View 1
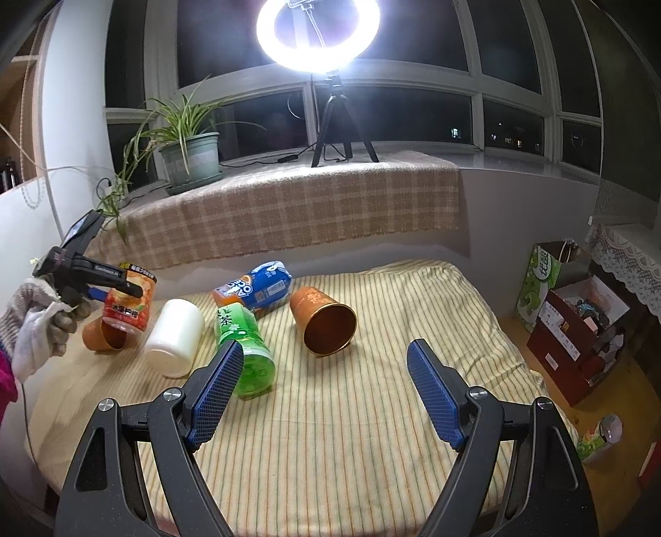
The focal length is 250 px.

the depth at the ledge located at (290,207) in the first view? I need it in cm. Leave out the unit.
42.5
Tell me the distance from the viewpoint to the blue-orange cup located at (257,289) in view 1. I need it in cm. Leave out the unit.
37.4
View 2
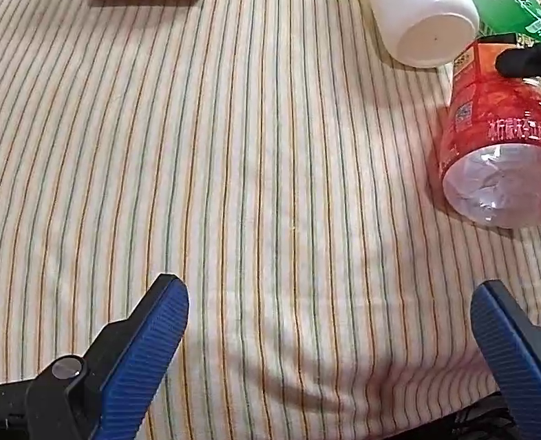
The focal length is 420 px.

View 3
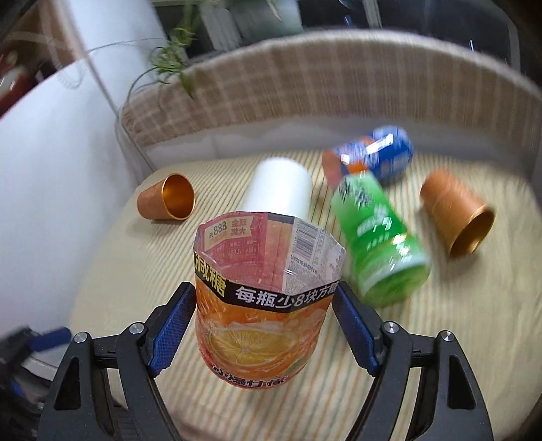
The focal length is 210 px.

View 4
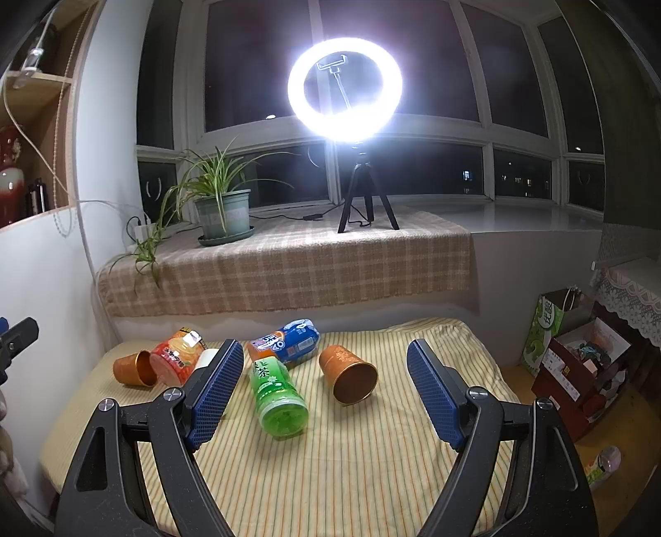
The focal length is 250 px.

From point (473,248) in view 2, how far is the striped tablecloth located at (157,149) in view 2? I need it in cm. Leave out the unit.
19.1
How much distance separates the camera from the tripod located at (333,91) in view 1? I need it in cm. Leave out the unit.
40.4
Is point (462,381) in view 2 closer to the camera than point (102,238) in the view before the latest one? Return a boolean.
True
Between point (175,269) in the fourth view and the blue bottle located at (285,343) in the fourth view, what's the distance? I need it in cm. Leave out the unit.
29.3
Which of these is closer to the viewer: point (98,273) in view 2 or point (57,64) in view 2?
point (98,273) in view 2
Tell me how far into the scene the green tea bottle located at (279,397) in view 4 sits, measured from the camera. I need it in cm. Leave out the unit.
28.4
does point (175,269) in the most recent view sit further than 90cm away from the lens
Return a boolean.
False
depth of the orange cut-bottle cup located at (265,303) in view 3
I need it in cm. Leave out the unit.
7.7
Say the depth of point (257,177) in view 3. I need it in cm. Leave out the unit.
22.4
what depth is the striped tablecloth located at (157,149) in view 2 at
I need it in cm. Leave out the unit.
22.4
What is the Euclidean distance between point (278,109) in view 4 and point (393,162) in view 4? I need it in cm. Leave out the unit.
63.7
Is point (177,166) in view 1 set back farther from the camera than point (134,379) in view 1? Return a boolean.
True
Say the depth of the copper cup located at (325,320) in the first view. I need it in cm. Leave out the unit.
33.0
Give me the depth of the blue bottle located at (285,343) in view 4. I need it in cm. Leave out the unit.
41.6
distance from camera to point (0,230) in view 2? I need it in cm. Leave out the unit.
19.3
